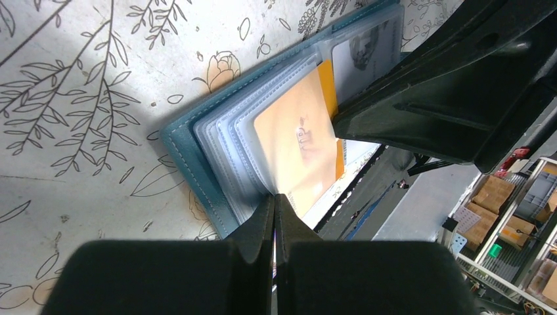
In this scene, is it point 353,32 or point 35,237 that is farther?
point 353,32

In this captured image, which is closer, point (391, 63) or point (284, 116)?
point (284, 116)

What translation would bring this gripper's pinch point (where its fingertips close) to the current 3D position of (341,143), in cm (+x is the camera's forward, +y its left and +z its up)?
(3.4, -4.2, 3.0)

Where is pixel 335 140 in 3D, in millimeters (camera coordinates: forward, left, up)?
(172, -34, 12)

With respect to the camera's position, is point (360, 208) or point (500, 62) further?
point (360, 208)

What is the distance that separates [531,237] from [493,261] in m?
0.45

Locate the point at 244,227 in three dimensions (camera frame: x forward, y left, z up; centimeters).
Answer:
(9.5, 1.2, -2.3)

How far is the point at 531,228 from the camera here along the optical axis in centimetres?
295.1

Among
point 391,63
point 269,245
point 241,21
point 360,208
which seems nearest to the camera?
point 269,245

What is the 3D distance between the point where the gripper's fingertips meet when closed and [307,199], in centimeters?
3.2

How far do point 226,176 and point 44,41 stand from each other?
0.07m

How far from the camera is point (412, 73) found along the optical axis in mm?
140

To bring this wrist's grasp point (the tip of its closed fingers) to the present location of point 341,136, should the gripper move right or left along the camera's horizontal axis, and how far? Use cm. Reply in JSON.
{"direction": "right", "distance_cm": 3.7}

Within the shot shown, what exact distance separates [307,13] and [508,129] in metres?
0.11

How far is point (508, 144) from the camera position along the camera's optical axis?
0.450 ft

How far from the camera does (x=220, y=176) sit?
4.90 inches

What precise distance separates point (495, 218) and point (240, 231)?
3886 millimetres

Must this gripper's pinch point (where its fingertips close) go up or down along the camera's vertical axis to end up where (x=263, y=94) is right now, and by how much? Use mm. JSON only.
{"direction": "up", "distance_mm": 47}

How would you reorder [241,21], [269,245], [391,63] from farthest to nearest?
[391,63]
[241,21]
[269,245]

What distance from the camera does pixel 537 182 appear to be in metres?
3.13

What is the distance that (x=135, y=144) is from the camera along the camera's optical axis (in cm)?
10.4

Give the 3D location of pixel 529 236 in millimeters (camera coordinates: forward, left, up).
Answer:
(2940, -2622, -801)

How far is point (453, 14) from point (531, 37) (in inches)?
1.43

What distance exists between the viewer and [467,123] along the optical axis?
0.470 feet

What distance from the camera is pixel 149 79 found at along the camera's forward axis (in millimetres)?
97

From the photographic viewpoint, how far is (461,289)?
31mm

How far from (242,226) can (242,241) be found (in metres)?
0.01
